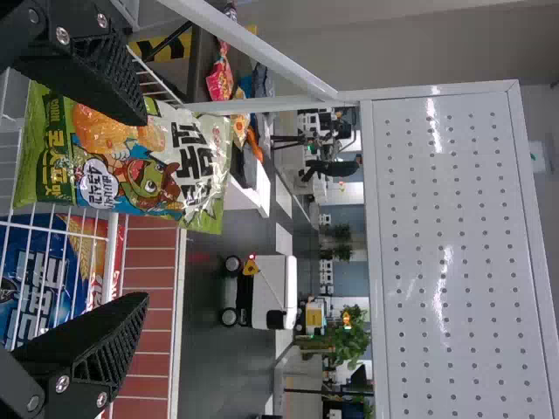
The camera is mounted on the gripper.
(1) Taking 500 mm as the threshold, is the point at column 427, row 266 beyond it from the camera? Yes or no?
Solution: No
(2) Looking at this photo, what's the depth of the point at column 201, row 374? Roughly is fine.
Solution: The distance from the camera to the point at column 201, row 374 is 2875 mm.
(3) From the camera's point of view, how much farther is the point at column 177, row 190 than the point at column 60, row 105? Roughly is fine.
Solution: The extra depth of the point at column 177, row 190 over the point at column 60, row 105 is 67 mm.
(4) Camera-to-point at column 512, row 170 range? Roughly is fine.
Solution: From where the picture was taken, the point at column 512, row 170 is about 418 mm away.
(5) Let me check the distance from the point at column 427, row 266 to the point at column 448, row 232. Roughly is fine.
Solution: The point at column 448, row 232 lies at a distance from the point at column 427, row 266 of about 49 mm.
(6) Say which is nearer to the lens: the point at column 188, row 255 or the point at column 448, row 232.
Solution: In the comparison between the point at column 188, row 255 and the point at column 448, row 232, the closer to the camera is the point at column 448, row 232.
